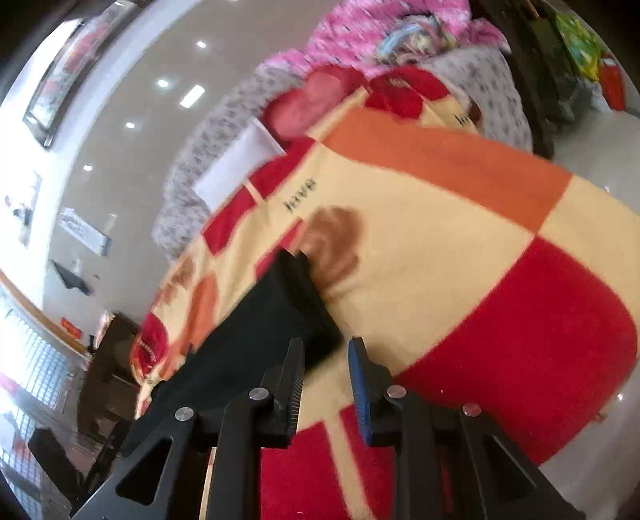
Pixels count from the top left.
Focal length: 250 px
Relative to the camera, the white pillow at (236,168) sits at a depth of 84 cm.
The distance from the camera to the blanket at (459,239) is 11 cm.
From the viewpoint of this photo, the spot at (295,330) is 15 cm away.
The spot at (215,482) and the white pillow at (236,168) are 98 cm apart.
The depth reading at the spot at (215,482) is 4 cm.
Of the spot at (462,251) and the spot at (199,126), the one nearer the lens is the spot at (462,251).
